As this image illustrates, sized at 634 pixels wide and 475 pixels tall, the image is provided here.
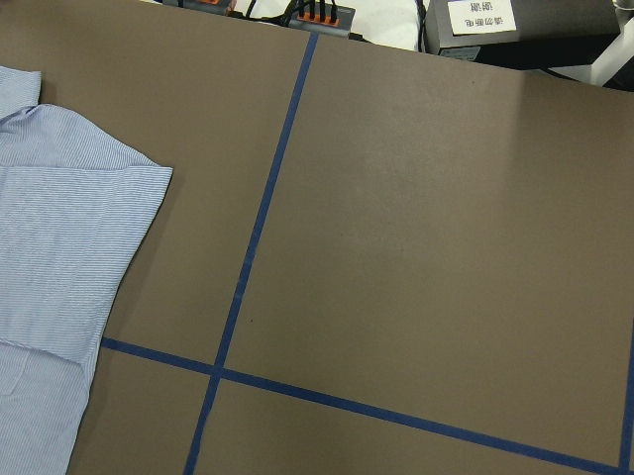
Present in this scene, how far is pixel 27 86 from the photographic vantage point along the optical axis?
529 mm

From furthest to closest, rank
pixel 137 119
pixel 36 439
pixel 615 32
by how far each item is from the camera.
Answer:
pixel 615 32
pixel 137 119
pixel 36 439

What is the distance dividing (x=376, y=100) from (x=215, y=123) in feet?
0.61

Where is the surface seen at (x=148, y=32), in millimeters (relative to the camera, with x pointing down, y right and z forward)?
(-247, -206, 553)

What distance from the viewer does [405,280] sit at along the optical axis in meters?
0.48

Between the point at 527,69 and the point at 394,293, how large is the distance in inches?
15.20

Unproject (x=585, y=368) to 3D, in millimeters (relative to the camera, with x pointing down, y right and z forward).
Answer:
(131, 264, 450)

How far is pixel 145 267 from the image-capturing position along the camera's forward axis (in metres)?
0.49

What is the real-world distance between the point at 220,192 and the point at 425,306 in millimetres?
251

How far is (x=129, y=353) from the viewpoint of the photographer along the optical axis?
1.539 ft

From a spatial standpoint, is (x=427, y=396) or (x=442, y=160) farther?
(x=442, y=160)

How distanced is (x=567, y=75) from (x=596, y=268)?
31.0 centimetres

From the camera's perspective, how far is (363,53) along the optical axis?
536mm

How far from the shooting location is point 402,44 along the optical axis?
2.129 ft

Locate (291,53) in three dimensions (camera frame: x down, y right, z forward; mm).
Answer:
(-215, -31, 539)

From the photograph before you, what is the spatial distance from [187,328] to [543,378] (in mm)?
359

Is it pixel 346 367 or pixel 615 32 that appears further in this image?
pixel 615 32

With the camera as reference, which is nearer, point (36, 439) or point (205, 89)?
point (36, 439)

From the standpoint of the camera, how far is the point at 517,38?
0.57 metres

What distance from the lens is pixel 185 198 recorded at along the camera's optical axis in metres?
0.51

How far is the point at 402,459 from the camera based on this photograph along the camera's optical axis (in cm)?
43.7

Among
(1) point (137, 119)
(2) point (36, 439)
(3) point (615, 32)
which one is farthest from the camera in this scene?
(3) point (615, 32)

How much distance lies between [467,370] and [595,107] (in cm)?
32.7
